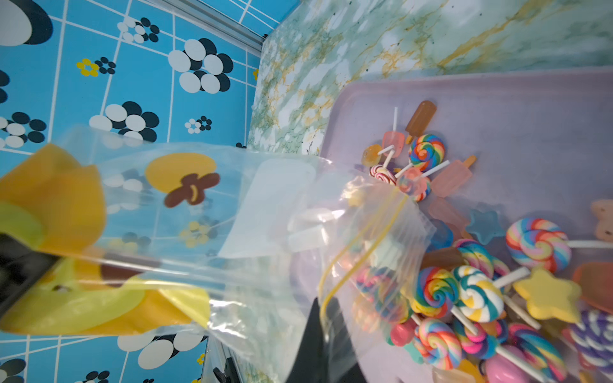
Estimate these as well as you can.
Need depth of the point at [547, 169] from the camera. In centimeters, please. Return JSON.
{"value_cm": 12.3}

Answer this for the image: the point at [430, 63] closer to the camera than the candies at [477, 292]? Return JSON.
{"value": false}

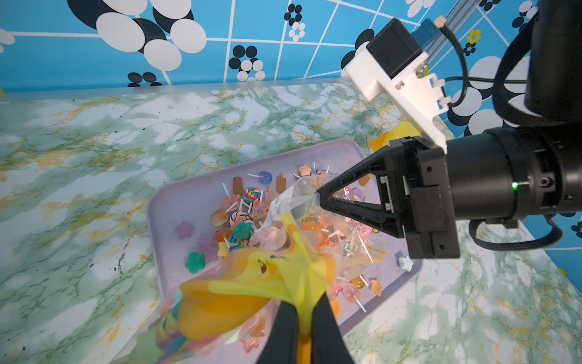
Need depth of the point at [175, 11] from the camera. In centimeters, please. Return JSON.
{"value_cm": 32.3}

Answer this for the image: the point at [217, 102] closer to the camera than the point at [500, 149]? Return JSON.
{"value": false}

